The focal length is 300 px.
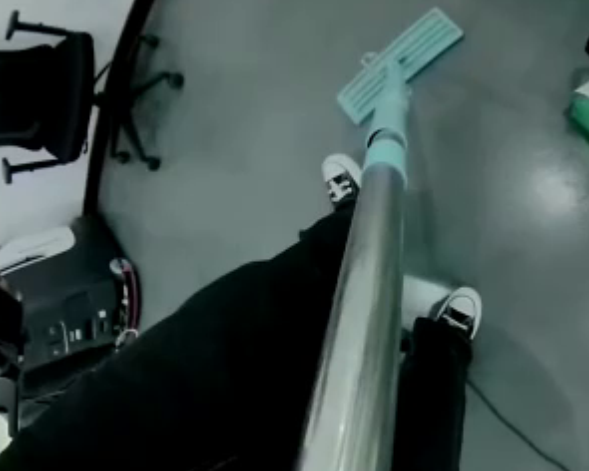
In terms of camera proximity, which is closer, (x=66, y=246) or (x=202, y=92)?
(x=202, y=92)

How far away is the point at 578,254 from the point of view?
20.41 inches

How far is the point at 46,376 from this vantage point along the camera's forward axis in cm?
172.8

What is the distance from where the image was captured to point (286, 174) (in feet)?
3.335

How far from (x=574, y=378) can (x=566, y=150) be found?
52.6cm

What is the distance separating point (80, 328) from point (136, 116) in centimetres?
122.4

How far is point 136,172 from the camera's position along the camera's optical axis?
1.640 meters

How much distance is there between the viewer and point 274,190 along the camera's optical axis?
105.2cm

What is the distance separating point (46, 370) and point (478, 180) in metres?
2.651

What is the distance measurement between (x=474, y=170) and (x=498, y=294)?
0.982 feet

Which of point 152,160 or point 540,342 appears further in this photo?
point 152,160

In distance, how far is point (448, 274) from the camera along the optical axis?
706mm

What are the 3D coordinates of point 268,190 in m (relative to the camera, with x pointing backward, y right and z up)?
(-1.066, -0.087, 0.152)

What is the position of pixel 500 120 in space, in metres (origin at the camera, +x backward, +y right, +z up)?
(-0.631, 0.452, 0.293)

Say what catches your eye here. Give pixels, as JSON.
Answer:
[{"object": "handle", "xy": [352, 350]}]

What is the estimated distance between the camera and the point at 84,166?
1.848m

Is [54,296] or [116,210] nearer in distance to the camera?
[54,296]

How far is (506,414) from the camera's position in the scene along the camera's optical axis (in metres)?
0.580
